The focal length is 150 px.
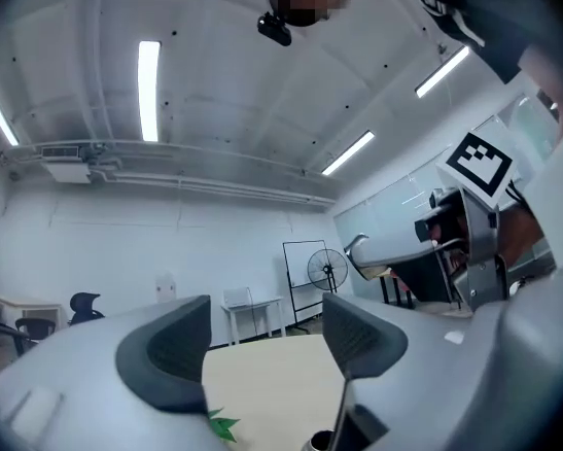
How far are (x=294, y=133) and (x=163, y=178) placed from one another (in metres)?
2.62

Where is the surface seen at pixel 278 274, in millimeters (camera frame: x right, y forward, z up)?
(-54, 3003, -971)

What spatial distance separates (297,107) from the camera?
237.4 centimetres

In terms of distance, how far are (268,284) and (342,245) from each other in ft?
7.50

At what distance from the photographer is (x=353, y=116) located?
8.050ft

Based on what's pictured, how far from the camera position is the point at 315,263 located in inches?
122.64

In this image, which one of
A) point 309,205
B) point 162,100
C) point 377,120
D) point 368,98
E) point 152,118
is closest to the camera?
point 152,118

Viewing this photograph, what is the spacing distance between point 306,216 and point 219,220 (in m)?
2.22

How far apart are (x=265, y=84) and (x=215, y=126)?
3.662ft

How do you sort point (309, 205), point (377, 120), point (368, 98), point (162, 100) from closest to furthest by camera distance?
point (162, 100) < point (368, 98) < point (377, 120) < point (309, 205)

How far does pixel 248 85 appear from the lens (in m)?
1.81

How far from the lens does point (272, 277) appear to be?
290.7 centimetres

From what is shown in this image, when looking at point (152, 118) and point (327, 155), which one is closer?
point (152, 118)

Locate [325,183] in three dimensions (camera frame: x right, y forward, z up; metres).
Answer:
(1.348, 4.530, 1.252)

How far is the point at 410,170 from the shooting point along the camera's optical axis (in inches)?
101.21

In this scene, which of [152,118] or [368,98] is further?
[368,98]

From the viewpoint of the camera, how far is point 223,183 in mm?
2481

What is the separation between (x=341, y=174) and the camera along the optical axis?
158.94 inches

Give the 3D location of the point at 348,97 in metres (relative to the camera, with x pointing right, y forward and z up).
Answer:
(1.282, 2.249, 2.337)

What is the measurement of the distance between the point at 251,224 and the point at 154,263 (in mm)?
1873

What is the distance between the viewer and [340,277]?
10.100 ft

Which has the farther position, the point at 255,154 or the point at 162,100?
the point at 255,154

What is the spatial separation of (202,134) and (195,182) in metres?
0.99
